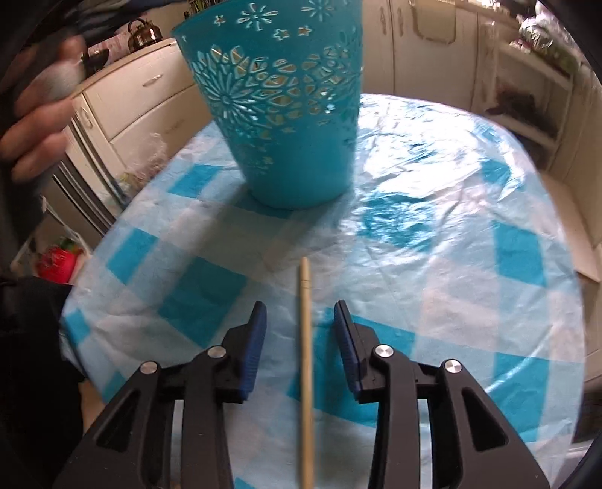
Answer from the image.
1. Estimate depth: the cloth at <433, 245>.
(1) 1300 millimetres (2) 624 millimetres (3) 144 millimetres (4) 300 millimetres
3
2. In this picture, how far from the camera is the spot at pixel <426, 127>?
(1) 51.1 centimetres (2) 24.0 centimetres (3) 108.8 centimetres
2
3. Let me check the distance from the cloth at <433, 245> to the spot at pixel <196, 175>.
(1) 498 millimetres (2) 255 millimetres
2
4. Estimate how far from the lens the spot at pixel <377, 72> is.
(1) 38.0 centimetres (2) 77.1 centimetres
2
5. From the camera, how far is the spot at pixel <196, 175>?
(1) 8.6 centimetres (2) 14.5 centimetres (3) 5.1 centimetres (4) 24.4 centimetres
4
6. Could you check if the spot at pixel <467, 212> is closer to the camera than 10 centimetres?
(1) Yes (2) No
2
